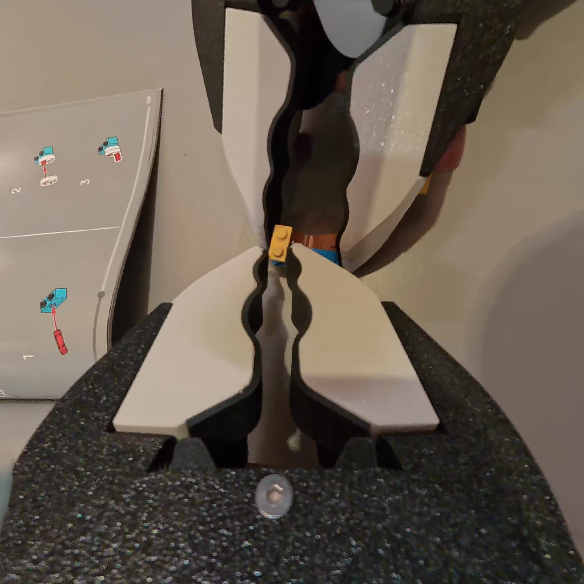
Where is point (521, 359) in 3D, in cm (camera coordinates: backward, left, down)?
(-14.4, -9.5, 2.7)

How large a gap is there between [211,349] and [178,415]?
0.060 ft

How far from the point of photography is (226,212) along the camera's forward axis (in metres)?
0.171

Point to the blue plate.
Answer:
(327,254)

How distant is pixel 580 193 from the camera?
0.492 feet

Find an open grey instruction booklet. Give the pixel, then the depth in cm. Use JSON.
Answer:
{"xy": [27, 246], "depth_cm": 16.0}

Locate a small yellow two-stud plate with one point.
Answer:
(280, 242)

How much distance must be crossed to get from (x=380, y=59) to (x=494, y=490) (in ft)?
0.356

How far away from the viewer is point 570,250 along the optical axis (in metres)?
0.147

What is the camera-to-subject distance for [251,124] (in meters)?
0.119

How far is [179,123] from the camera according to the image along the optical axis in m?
0.182

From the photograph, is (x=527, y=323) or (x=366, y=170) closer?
(x=366, y=170)

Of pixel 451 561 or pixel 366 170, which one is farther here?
pixel 366 170

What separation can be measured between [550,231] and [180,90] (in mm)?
208

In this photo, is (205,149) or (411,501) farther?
(205,149)

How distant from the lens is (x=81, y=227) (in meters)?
0.160

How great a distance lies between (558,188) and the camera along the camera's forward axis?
15.1 cm

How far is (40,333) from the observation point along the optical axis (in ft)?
0.461

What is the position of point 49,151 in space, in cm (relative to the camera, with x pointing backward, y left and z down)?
(-18.6, 14.8, -8.7)

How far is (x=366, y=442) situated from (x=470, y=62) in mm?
100
